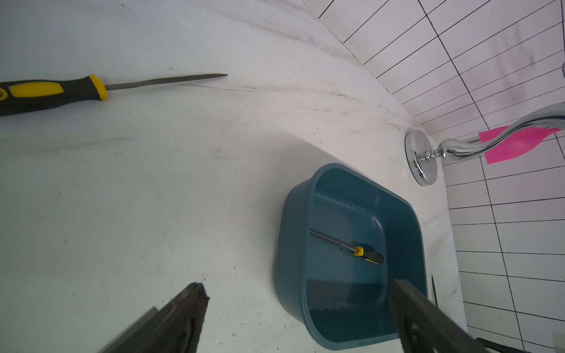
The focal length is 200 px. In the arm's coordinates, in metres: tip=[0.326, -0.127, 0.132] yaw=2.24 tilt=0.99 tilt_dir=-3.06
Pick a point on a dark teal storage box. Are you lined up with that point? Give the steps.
Dark teal storage box: at (332, 288)
Where the gripper would land if lowered vertically: (209, 267)
Offset right in the picture ~ 0.162 m
Offset up in the picture ~ -0.035 m
Picture right, in the arm's axes = (cos(yaw), sin(yaw)) = (cos(2.24), sin(2.24)) = (-0.620, 0.784)
Picture up, in the arm's axes = (-sin(yaw), cos(yaw)) = (-0.784, -0.620)
Move = offset right * picture right + offset up * picture up = 0.162 * (-0.620, 0.784) + (-0.035) * (-0.784, -0.620) = (-0.073, 0.149) m
Goal = tip + move = (0.326, -0.127) + (-0.073, 0.149) = (0.253, 0.022) m
Distance to move = sqrt((-0.073)**2 + 0.149**2) = 0.166 m
Lined up (within 0.02 m)? 0.166 >= 0.02, so no
